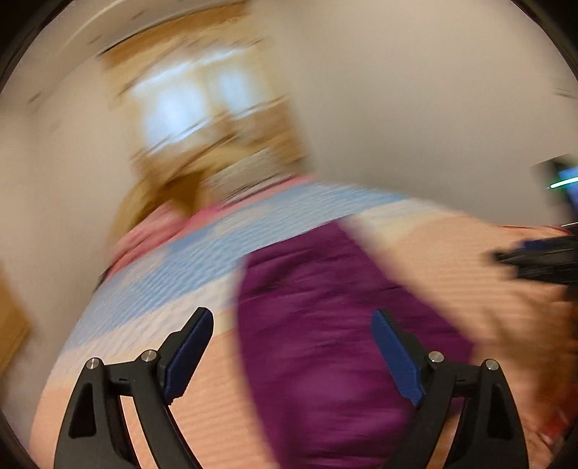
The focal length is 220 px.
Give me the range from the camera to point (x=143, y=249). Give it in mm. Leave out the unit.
1189
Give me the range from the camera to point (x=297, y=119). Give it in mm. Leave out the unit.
1727
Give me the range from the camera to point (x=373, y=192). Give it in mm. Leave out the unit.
852
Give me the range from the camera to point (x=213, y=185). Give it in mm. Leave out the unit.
1574
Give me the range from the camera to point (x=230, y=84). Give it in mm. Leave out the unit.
1427
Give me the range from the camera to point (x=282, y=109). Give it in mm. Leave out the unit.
1637
